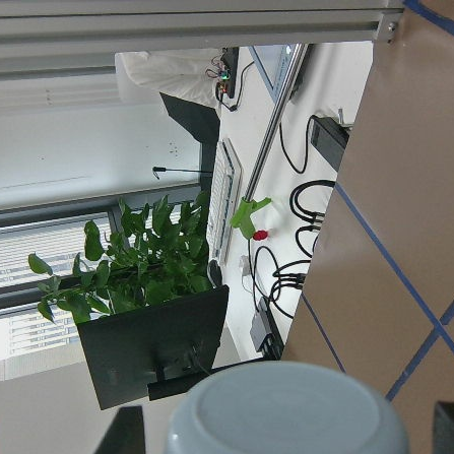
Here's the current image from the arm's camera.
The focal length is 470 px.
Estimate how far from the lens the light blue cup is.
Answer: 112 millimeters
